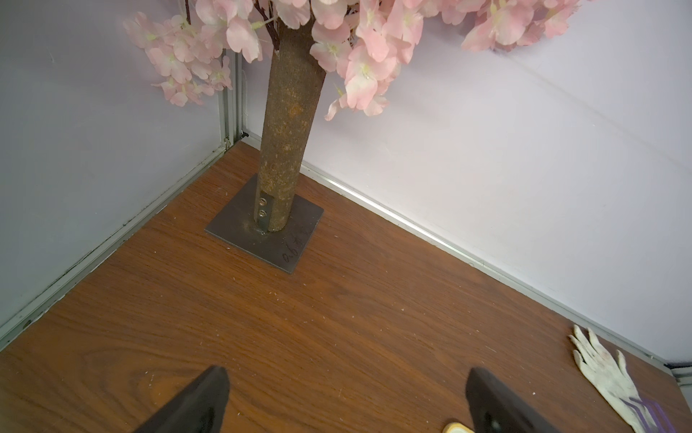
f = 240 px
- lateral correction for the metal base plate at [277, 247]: Left.
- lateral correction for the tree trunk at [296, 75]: Left.
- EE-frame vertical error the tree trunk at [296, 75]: Up: 107 mm.
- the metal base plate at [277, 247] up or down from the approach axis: Down.
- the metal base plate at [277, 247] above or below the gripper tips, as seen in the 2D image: Above.
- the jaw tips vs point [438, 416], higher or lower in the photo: Higher.
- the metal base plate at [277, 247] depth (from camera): 385 mm.
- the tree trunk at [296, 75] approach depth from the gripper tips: 190 mm.
